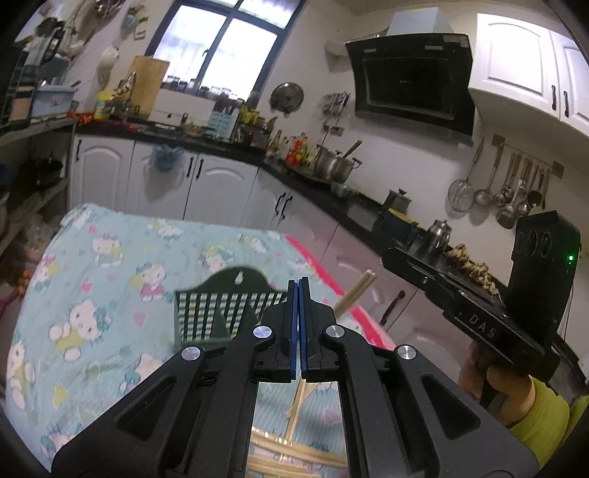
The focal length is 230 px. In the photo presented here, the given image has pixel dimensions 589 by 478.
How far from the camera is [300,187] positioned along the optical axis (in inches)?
41.71

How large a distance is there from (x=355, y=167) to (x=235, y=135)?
3.427 ft

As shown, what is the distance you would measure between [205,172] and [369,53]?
51.29 inches

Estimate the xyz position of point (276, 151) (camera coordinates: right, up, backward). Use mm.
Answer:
(-150, 718, -1868)

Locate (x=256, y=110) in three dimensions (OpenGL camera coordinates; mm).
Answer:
(-326, 1075, -1743)

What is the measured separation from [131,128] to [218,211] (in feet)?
2.653

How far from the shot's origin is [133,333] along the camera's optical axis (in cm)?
26.9

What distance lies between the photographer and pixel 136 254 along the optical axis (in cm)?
43.4

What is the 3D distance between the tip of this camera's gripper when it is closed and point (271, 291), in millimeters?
212

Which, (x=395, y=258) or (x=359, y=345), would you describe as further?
(x=395, y=258)

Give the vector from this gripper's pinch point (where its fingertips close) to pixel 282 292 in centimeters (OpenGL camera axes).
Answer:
(-1.8, -5.6, -21.5)

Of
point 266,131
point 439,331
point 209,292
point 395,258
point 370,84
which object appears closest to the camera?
point 395,258

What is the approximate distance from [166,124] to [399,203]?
5.730 feet

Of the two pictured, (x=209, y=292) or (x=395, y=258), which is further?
(x=209, y=292)

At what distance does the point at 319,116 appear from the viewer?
1867 millimetres

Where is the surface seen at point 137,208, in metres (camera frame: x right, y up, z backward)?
(-0.981, 0.162, -1.177)

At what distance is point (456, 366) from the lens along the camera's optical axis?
1.343 ft

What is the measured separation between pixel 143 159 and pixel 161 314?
112.0 centimetres

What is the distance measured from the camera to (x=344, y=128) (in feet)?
5.375

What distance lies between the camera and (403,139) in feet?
3.958

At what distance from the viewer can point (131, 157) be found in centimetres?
100.8

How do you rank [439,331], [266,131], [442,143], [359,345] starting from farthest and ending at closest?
[266,131]
[442,143]
[439,331]
[359,345]

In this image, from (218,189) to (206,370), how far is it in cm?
144.2

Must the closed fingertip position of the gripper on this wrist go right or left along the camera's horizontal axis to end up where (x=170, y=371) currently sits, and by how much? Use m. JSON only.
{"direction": "left", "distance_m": 0.039}

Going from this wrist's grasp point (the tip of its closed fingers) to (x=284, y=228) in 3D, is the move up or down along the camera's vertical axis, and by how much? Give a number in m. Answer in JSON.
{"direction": "up", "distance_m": 0.065}

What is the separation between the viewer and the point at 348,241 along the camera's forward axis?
79.9 cm

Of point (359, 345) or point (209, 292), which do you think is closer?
point (359, 345)
